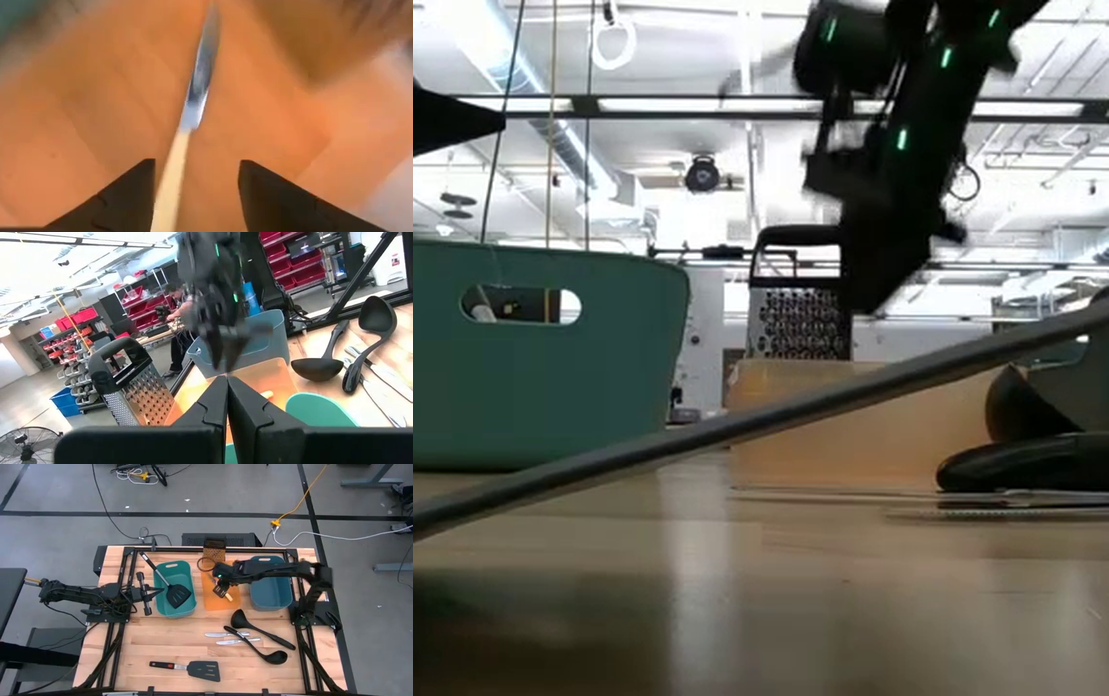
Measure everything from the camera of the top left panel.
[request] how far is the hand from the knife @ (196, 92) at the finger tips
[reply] 13.0 cm
